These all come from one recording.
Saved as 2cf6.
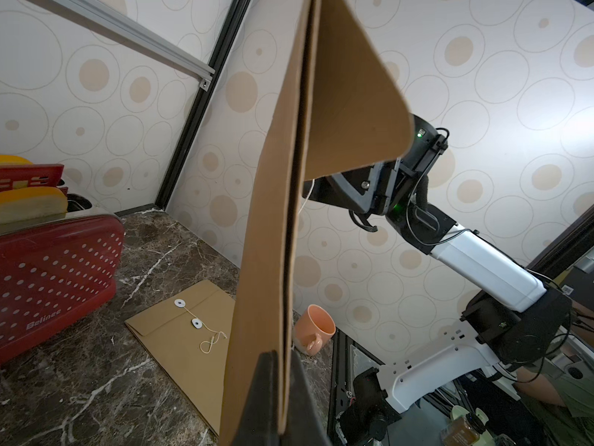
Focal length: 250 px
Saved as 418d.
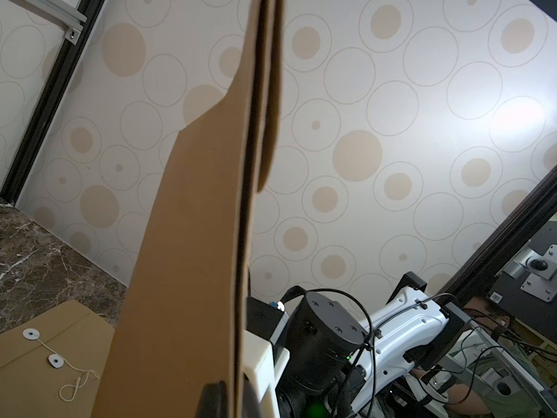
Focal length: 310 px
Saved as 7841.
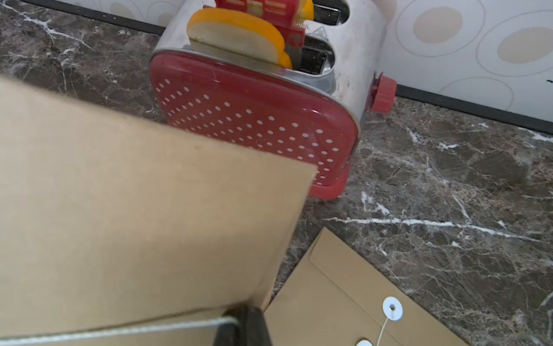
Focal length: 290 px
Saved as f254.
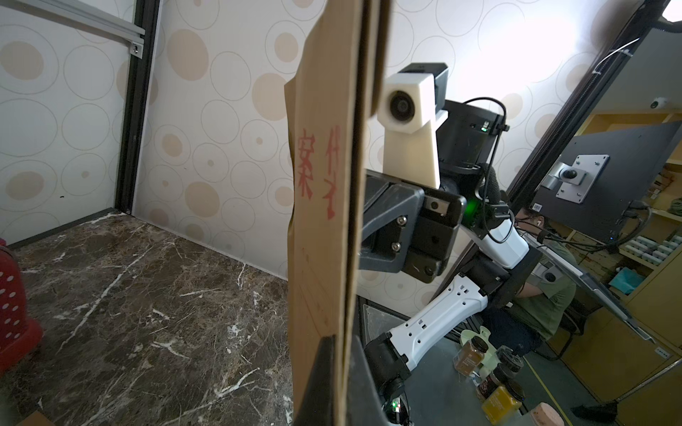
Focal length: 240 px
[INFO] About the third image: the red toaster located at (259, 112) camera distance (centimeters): 28.8
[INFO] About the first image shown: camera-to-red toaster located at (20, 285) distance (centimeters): 27.4
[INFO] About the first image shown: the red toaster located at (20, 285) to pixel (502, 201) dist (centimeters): 95.4
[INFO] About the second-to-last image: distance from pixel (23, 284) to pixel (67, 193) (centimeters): 3.1
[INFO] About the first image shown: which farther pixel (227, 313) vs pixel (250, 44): pixel (250, 44)
